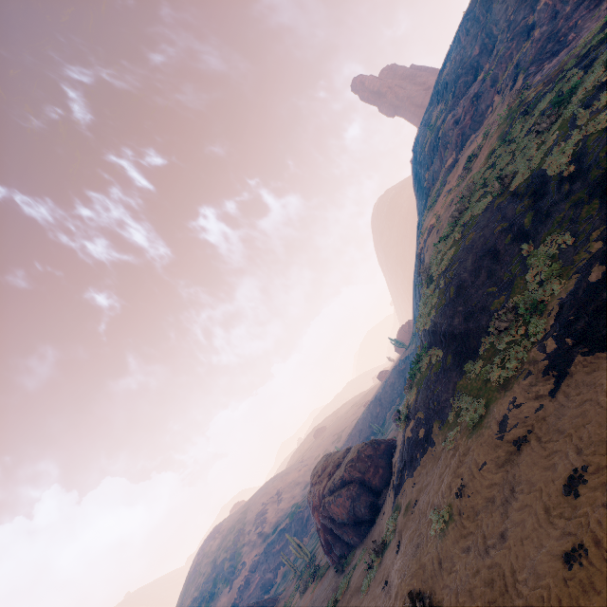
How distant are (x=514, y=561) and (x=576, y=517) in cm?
164

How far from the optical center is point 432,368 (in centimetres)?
1545

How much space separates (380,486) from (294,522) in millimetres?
48849

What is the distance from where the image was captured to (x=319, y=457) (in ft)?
257

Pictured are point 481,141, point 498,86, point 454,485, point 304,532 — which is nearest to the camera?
point 454,485

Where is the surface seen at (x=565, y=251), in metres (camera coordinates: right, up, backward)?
(8.82, 1.74, -10.21)

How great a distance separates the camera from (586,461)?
610cm

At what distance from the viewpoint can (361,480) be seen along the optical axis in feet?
62.5

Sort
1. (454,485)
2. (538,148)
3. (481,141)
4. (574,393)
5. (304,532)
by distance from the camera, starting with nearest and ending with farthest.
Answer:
(574,393), (454,485), (538,148), (481,141), (304,532)

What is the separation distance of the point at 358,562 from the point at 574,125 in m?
22.9

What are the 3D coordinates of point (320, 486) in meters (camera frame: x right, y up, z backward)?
(1.23, -13.58, -22.58)

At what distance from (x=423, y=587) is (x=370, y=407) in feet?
192

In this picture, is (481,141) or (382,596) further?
(481,141)

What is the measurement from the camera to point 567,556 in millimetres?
5191

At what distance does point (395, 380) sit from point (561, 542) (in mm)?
58160

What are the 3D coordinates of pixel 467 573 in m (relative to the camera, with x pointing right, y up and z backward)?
(3.93, -6.48, -7.29)

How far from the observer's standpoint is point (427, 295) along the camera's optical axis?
18.6 meters

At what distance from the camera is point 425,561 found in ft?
29.6

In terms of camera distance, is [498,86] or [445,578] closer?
[445,578]

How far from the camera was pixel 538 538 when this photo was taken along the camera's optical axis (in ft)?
19.8

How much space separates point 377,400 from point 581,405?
59892mm

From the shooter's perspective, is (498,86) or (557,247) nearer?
(557,247)

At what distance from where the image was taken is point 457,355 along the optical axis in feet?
45.8
